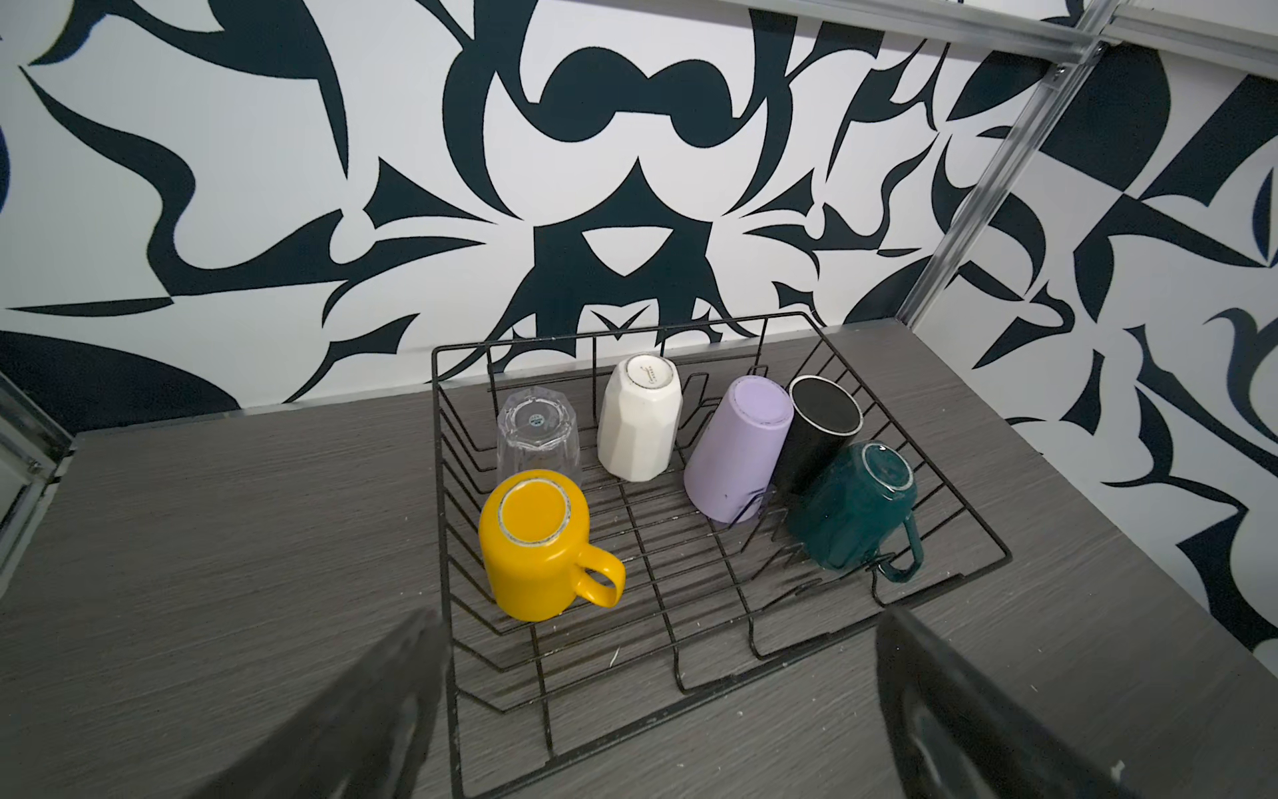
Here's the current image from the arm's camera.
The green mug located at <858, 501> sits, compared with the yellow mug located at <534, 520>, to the right in the photo.
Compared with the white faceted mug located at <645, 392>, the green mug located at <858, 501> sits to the right in the photo.
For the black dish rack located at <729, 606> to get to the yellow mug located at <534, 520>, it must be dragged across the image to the left.
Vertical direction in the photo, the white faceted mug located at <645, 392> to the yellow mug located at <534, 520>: down.
